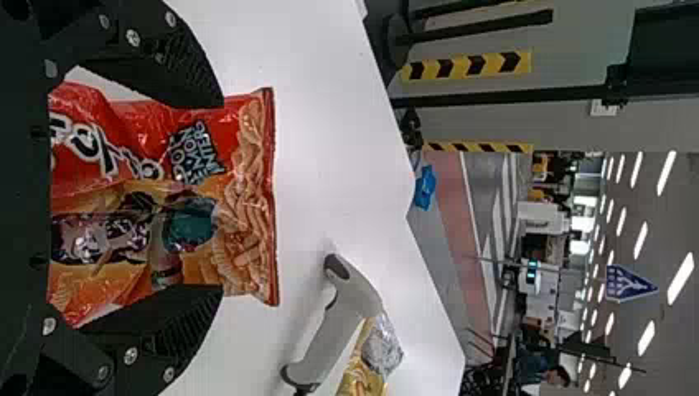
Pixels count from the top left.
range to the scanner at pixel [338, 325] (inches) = 16.9
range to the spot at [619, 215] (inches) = 324.8
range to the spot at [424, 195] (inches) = 109.7
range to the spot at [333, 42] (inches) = 17.8
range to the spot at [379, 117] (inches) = 22.8
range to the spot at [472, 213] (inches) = 188.0
